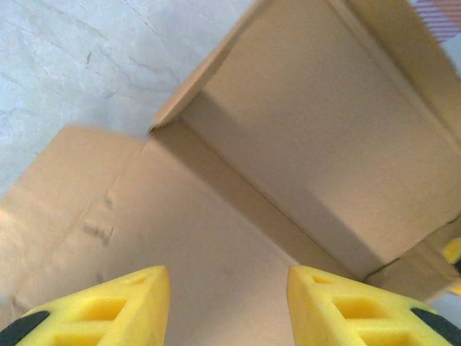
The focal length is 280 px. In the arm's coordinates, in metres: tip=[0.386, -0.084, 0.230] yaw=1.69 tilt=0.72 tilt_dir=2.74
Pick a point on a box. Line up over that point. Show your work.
Box: pixel (306, 154)
Spot straight below the gripper: (157, 246)
Error right in the picture ≈ 0.132 m
Error up in the picture ≈ 0.078 m
Picture right, in the arm's axes = (cos(yaw), sin(yaw)) = (cos(1.69), sin(1.69)) = (-0.119, 0.993)
Picture up, in the arm's axes = (-sin(yaw), cos(yaw)) = (-0.993, -0.119)
Move = error right × picture right + error up × picture up = 0.132 × (-0.119, 0.993) + 0.078 × (-0.993, -0.119) = (-0.093, 0.122) m
Target = tip + move = (0.386, -0.084) + (-0.093, 0.122) = (0.293, 0.038) m
Distance to move = √((-0.093)² + 0.122²) = 0.153 m
Lined up before the move (within 0.02 m)? 0.153 ≥ 0.02, so no
